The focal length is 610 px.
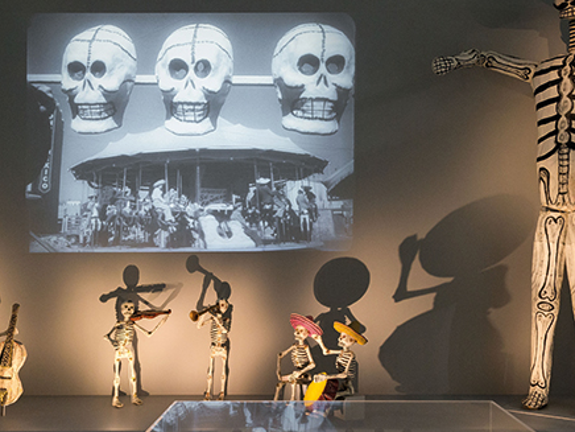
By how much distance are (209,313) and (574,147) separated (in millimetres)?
2238

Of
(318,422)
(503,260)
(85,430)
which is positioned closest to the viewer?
(318,422)

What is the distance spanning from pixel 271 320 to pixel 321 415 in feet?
6.10

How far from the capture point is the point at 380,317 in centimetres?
401

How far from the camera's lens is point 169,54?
4.11m

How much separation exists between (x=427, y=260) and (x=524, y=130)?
1066mm

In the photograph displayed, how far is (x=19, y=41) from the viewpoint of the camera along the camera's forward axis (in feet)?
13.4

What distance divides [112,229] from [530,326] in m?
2.80

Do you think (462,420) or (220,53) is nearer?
(462,420)

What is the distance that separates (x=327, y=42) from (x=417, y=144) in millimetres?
900

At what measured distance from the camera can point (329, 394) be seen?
306 centimetres

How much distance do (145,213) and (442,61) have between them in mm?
2090

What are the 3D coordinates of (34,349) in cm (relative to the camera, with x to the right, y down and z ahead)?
(-166, 88, 396)

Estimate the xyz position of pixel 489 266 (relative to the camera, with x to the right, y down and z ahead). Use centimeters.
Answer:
(132, 33, 404)

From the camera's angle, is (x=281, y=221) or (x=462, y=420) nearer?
(x=462, y=420)

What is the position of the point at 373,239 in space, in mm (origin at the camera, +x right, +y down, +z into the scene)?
(567, 158, 4051)

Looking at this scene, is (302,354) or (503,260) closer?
(302,354)

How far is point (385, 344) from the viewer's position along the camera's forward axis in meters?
4.01

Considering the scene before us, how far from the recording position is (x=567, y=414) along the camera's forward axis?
341cm

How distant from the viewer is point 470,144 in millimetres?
4096

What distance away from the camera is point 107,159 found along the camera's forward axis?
4.05m

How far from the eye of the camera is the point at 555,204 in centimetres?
345

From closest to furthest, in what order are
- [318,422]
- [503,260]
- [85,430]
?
[318,422]
[85,430]
[503,260]
